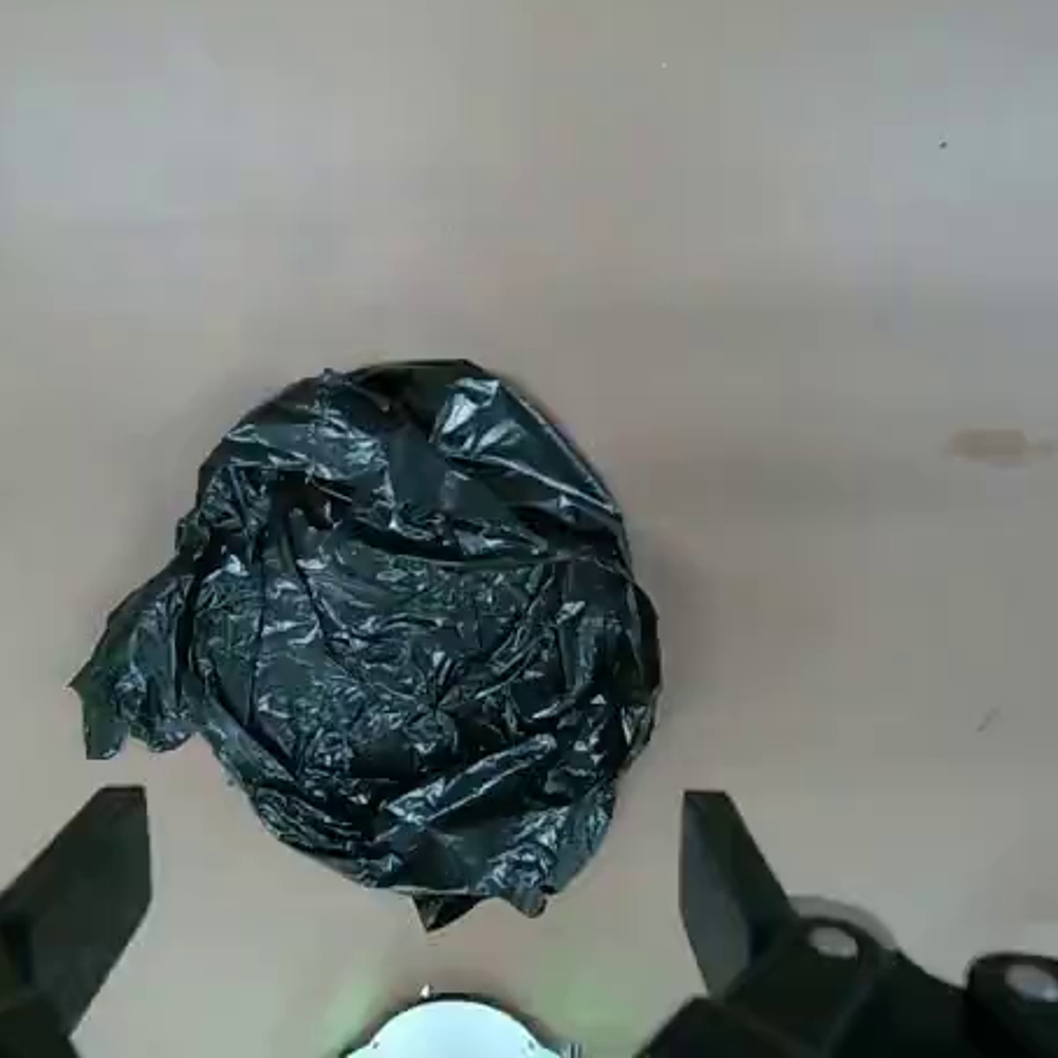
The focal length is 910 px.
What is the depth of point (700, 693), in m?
0.643
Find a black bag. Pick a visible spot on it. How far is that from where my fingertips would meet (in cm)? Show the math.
Where the fingertips would meet: pixel (419, 805), depth ~ 15.6 cm
Black bag: pixel (399, 621), depth ~ 62.0 cm
Forward = object depth - fingertip depth = 62.0 - 15.6 = 46.4 cm
Right of the fingertips ~ -3.8 cm
Down from the fingertips ~ 2.4 cm
Straight-line distance = sqrt(forward**2 + right**2 + down**2) = sqrt(46.4**2 + (-3.8)**2 + 2.4**2) = 46.6 cm
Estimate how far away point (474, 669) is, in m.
0.629
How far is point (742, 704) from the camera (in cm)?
64.6
